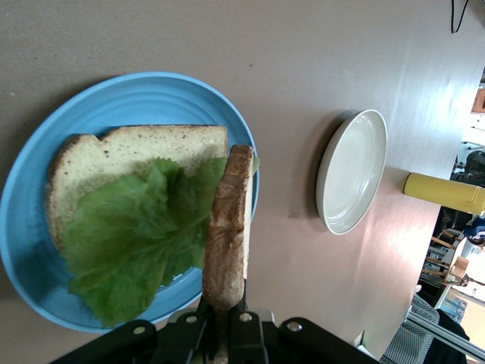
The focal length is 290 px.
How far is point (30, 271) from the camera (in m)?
0.173
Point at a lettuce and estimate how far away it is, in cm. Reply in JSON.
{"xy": [137, 233], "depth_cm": 19.6}
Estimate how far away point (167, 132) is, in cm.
21.5
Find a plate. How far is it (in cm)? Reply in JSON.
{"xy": [352, 163], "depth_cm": 47.3}
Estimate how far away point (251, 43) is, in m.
0.269
